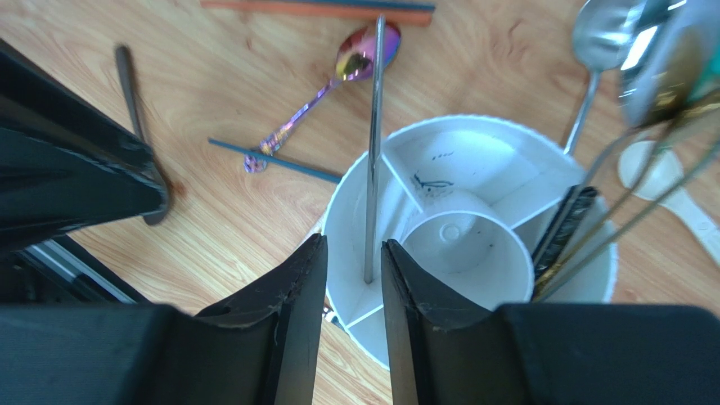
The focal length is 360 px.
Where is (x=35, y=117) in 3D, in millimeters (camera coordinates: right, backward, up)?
(-95, -107, 25)

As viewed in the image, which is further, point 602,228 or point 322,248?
point 602,228

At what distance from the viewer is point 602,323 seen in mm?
33

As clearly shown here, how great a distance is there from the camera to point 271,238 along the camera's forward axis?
12.41 inches

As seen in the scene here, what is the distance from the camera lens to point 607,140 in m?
0.251

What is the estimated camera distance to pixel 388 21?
271 mm

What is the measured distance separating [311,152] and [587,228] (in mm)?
199

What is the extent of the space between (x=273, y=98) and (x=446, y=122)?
16.8 centimetres

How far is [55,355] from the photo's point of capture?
3.2 centimetres

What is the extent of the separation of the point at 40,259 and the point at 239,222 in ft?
0.763

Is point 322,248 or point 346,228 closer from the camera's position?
point 322,248

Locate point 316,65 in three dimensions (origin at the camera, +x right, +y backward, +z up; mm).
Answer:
(-31, -288, 108)

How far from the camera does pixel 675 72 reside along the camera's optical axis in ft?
0.376

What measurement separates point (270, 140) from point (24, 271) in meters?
0.294

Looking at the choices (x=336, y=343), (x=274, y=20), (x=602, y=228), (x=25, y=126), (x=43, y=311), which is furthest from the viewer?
(x=336, y=343)

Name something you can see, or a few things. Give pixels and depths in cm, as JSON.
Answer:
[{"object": "silver chopstick", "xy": [374, 152], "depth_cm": 19.4}]

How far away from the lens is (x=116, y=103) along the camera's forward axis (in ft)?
1.088

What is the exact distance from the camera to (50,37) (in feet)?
1.108
